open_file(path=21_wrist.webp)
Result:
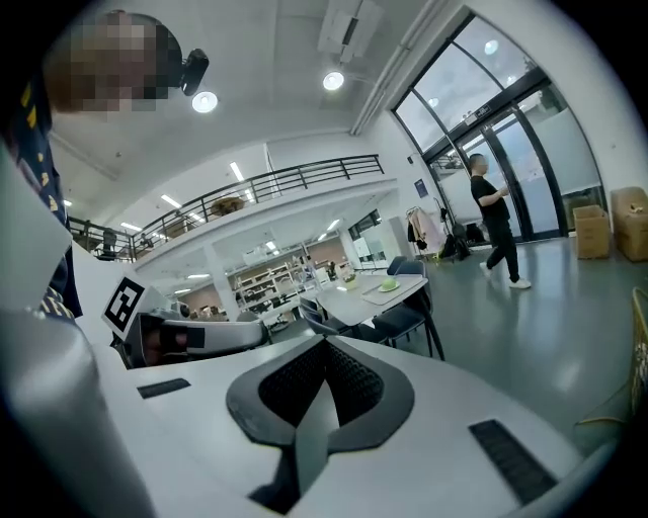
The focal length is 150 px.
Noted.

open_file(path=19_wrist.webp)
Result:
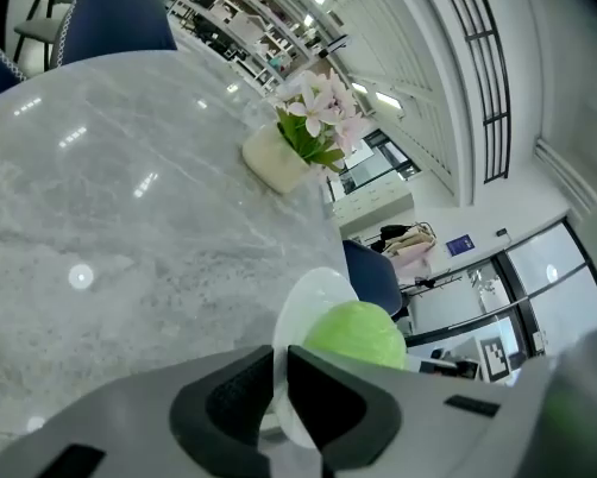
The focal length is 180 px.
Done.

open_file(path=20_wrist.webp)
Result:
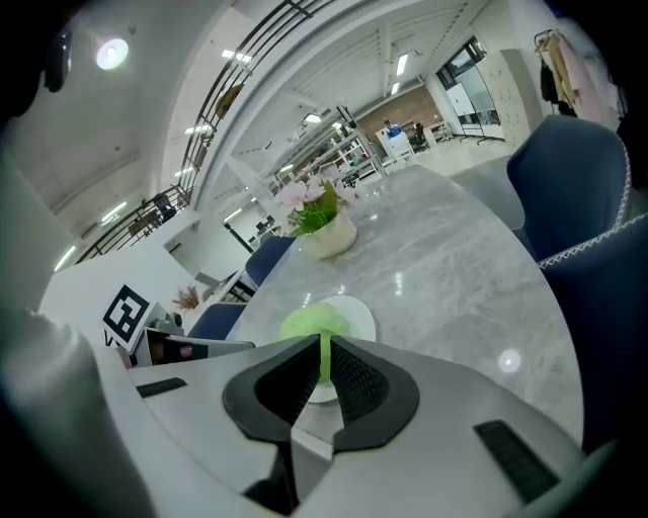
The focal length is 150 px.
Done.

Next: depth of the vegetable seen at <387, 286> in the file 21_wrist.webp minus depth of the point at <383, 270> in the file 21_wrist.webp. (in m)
-5.00 m

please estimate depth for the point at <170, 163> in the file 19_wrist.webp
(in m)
0.17 m

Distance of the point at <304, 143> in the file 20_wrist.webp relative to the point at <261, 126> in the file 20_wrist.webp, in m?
1.10 m

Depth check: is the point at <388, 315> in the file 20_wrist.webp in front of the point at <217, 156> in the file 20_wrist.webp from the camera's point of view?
Yes

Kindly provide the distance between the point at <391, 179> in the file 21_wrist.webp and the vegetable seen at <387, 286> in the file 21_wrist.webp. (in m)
4.45 m

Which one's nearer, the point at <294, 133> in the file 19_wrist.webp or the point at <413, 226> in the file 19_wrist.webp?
The point at <294, 133> in the file 19_wrist.webp

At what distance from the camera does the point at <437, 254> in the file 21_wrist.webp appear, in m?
3.19 m

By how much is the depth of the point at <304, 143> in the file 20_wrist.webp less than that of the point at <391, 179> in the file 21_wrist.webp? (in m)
1.93 m

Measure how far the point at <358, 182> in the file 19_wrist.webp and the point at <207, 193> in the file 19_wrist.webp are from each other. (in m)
5.30 m

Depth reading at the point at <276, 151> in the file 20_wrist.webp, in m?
2.09 m

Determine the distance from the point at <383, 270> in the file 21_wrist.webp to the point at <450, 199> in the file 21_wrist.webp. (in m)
3.60 m

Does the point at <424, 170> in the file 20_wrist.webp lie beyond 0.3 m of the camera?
Yes

